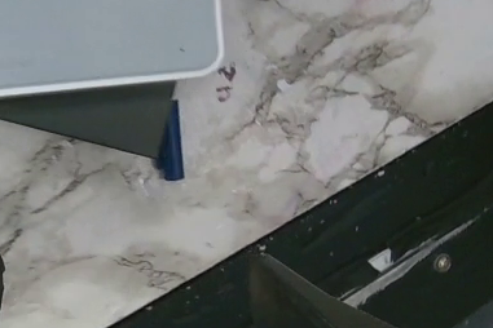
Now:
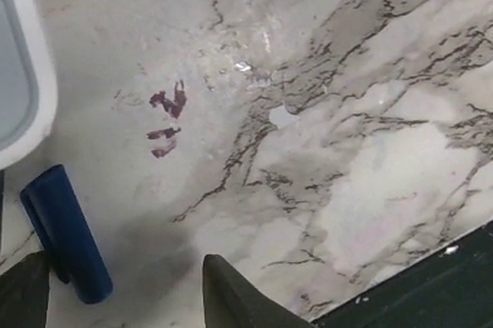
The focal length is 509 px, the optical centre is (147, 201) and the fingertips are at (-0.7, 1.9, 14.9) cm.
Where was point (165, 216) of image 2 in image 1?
[224, 135]
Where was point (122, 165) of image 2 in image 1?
[203, 104]
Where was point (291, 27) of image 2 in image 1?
[286, 39]
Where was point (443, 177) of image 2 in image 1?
[370, 126]
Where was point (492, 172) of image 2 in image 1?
[397, 125]
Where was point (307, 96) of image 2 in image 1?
[295, 74]
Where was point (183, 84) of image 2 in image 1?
[234, 64]
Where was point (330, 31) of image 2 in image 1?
[305, 42]
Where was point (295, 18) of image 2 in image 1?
[288, 35]
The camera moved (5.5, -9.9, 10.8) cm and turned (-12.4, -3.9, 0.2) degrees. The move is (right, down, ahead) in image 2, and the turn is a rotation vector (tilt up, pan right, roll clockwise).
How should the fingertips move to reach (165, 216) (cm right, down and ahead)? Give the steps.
Same point in image 1: (224, 135)
Lens distortion: small
Without the rotation = (224, 135) rotated by (12.4, 3.9, -0.2) degrees = (265, 16)
Shift in y = 16 - 216 = -200 px
Pixels from centre = 16 - 201 = -185 px
Depth = (focal length · move down - pixels from centre · move ahead) / shift = (509 · (-9.9) - (-185) · 10.8) / (-200) = (-5039.1 - (-1998)) / (-200) = -3041.1 / (-200) = 15.2 cm
Right of the camera = (x - centre x) · depth / focal length = (165 - 147) · 15.2 / 509 = 0.5 cm
Down from the camera = (y - centre y) · depth / focal length = (216 - 201) · 15.2 / 509 = 0.4 cm
Offset = (right, down, depth) - fingertips = (0.5, 0.4, 15.2) - (-0.7, 1.9, 14.9) = (1.2, -1.5, 0.3) cm
Would closing now pinch that exact spot? maybe
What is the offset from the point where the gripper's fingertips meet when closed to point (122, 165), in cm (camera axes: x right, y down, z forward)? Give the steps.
Same point in image 1: (203, 104)
Lens distortion: small
Without the rotation = (203, 104) rotated by (12.4, 3.9, -0.2) degrees = (243, -19)
Shift in y = -19 - 165 = -184 px
Pixels from centre = -19 - 201 = -220 px
Depth = (focal length · move down - pixels from centre · move ahead) / shift = (509 · (-9.9) - (-220) · 10.8) / (-184) = (-5039.1 - (-2376)) / (-184) = -2663.1 / (-184) = 14.5 cm
Right of the camera = (x - centre x) · depth / focal length = (122 - 147) · 14.5 / 509 = -0.7 cm
Down from the camera = (y - centre y) · depth / focal length = (165 - 201) · 14.5 / 509 = -1.0 cm
Offset = (right, down, depth) - fingertips = (-0.7, -1.0, 14.5) - (-0.7, 1.9, 14.9) = (0.0, -2.9, -0.4) cm
Would closing now pinch that exact spot? no
